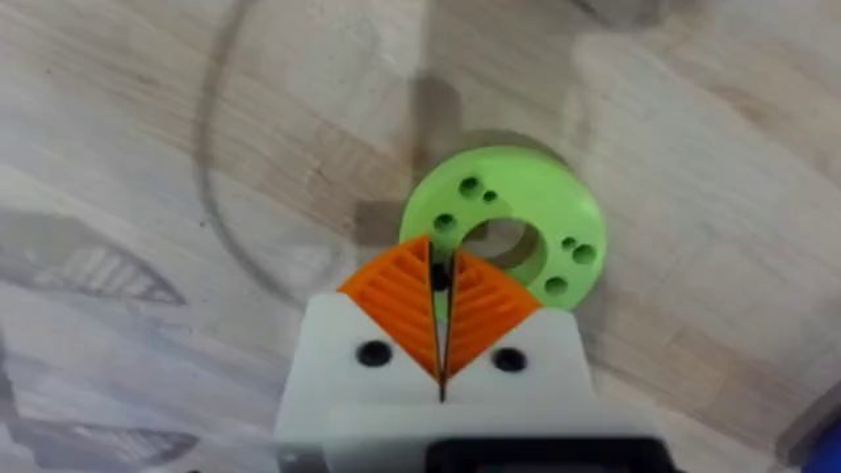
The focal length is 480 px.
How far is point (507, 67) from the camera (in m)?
0.191
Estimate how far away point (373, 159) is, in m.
0.208
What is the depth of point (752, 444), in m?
0.285
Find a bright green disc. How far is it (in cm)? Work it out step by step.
Pixel: (501, 181)
Edge pixels: (427, 177), (604, 255)
Size in the image = √((604 − 427)² + (255 − 177)²) = 193 px
Physical size ≈ 8.2 cm
Depth = focal length × physical size / size in the image = 480 × 8.2 / 193 = 20.4 cm
